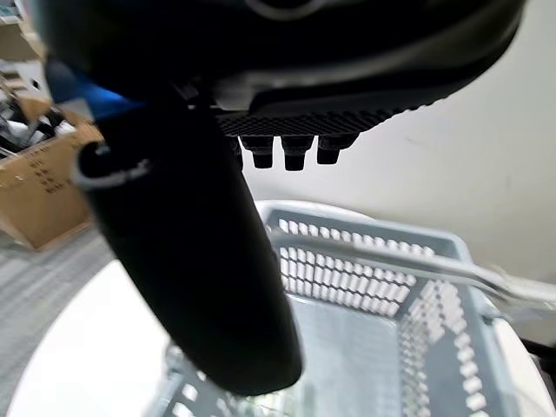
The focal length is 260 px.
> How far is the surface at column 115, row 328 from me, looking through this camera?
Somewhere near 448 millimetres.
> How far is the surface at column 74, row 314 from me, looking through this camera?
Somewhere near 464 millimetres.
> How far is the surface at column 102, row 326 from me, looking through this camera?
Somewhere near 452 millimetres.
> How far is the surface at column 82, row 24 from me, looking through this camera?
Somewhere near 40 millimetres.
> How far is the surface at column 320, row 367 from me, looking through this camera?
Somewhere near 391 millimetres.
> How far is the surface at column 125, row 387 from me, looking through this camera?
Somewhere near 375 millimetres.
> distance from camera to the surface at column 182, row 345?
I'd estimate 62 millimetres.
